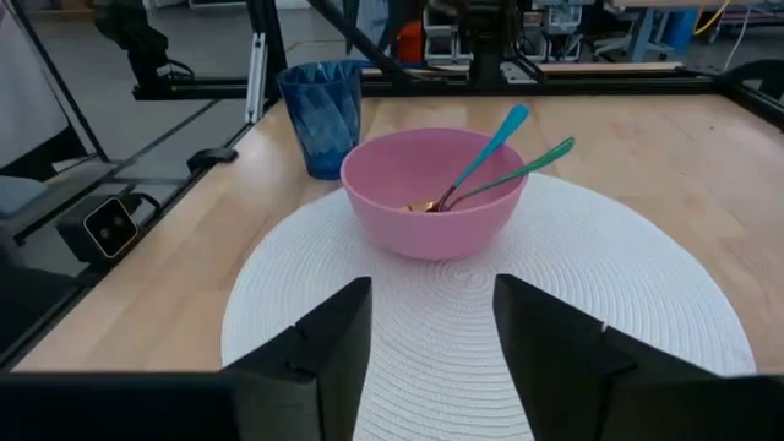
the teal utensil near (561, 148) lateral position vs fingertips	Right by 11 cm.
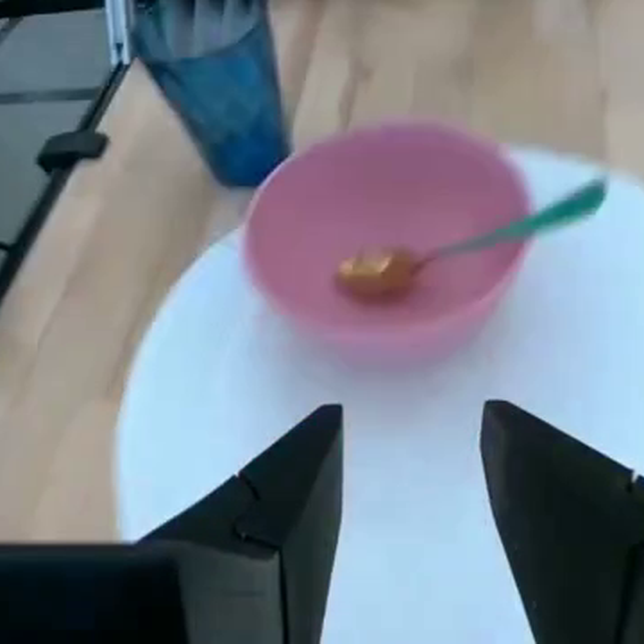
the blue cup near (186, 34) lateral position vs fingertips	Left by 13 cm.
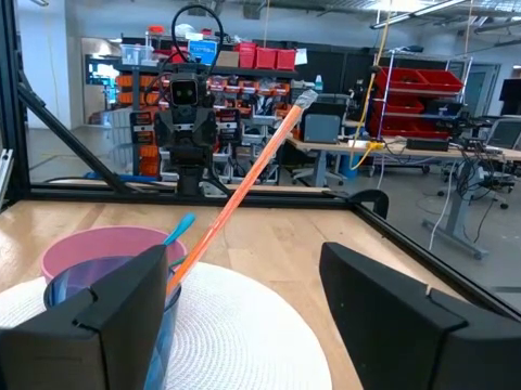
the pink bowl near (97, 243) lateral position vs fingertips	Left by 15 cm.
